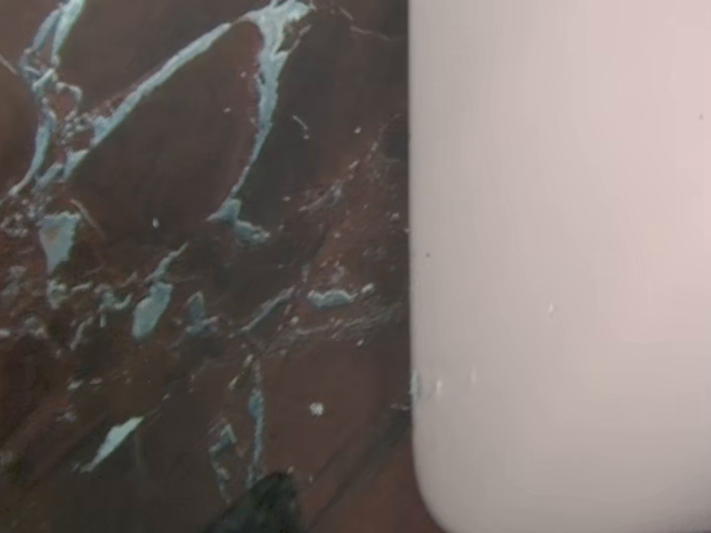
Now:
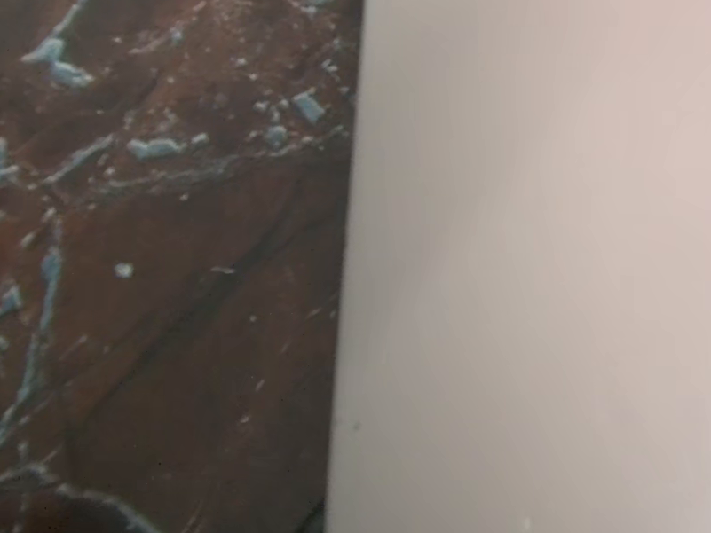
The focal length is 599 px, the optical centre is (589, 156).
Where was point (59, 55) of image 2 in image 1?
[239, 214]
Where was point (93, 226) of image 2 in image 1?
[286, 370]
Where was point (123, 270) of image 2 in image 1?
[316, 409]
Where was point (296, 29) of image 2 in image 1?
hidden
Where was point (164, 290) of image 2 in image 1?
[353, 426]
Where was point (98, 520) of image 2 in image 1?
out of view
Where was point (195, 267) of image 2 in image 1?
[376, 405]
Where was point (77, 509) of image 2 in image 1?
out of view
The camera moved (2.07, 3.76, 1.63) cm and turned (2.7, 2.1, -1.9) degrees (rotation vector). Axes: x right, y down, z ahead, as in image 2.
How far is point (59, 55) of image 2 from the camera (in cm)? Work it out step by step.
Same point in image 1: (239, 214)
Lens distortion: small
With the camera's turn undone = (239, 214) rotated by (-2.7, -2.1, 1.9) degrees = (205, 232)
Disparity in y = 232 − 55 = 177 px
Pixels from centre = 232 − 156 = 76 px
Depth = (focal length × move down − pixels from centre × move ahead) ÷ disparity = (599 × 3.76 − 76 × 1.63) ÷ 177 = (2252.24 − 123.88) ÷ 177 = 2128.36 ÷ 177 = 12.0 cm
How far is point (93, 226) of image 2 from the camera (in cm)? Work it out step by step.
Same point in image 1: (286, 370)
Lens distortion: small, but non-square pixels can throw off triangulation
Depth ≈ 11.7 cm
